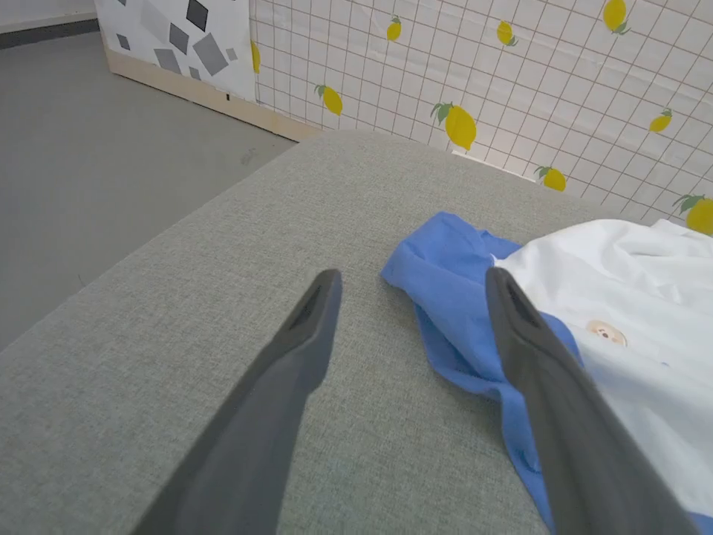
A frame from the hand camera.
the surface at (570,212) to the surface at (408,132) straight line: 653 mm
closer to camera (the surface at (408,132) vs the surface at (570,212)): the surface at (570,212)
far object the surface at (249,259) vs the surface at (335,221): the surface at (335,221)
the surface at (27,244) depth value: 762 mm
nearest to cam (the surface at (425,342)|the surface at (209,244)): the surface at (425,342)
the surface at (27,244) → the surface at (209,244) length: 749 mm
